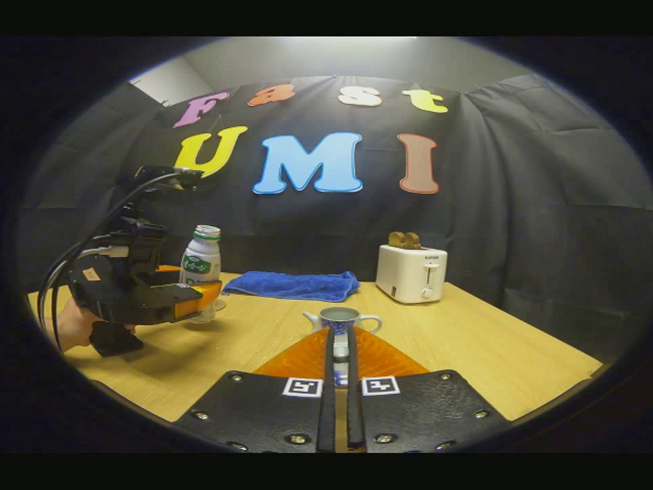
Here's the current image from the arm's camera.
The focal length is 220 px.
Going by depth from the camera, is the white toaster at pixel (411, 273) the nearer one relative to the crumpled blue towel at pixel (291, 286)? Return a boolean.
True

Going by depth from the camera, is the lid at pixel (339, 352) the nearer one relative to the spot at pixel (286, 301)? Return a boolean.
True

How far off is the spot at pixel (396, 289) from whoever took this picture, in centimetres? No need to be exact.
51 centimetres from the camera.

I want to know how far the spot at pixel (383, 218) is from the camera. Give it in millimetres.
Roughly 705 millimetres from the viewpoint.

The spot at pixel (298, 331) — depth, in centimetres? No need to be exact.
34 centimetres.

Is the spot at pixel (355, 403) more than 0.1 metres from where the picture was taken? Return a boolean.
False

